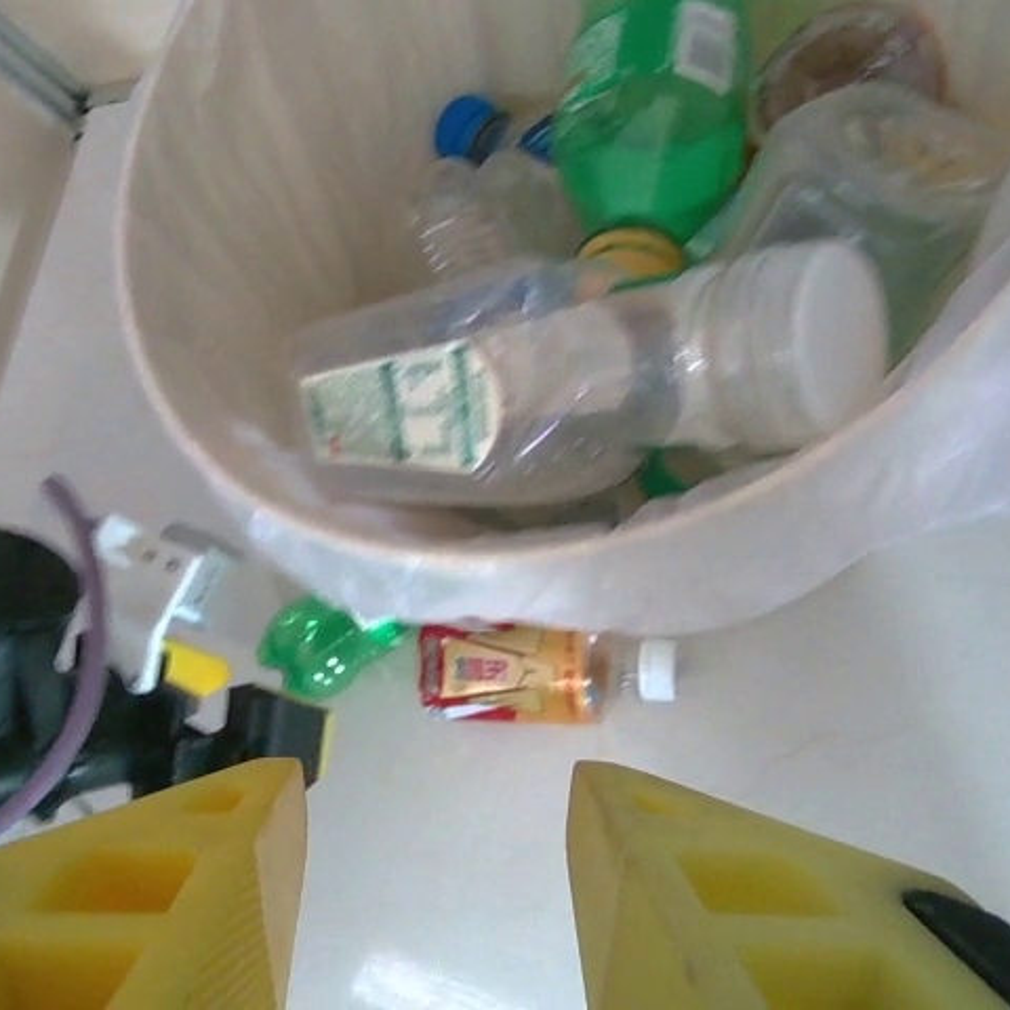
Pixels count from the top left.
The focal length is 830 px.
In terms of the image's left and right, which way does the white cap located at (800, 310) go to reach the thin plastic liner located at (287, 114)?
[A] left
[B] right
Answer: [A] left
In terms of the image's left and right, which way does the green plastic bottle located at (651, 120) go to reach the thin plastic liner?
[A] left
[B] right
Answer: [A] left
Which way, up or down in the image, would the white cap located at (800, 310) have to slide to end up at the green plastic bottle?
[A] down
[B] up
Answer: [B] up
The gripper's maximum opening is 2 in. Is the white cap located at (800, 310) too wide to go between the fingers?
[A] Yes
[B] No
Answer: [B] No
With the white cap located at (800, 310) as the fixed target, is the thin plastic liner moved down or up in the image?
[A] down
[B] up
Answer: [A] down
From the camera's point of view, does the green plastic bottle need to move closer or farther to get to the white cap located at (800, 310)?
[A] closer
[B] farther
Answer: [A] closer
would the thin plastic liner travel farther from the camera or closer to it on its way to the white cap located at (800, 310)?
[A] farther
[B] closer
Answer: [B] closer
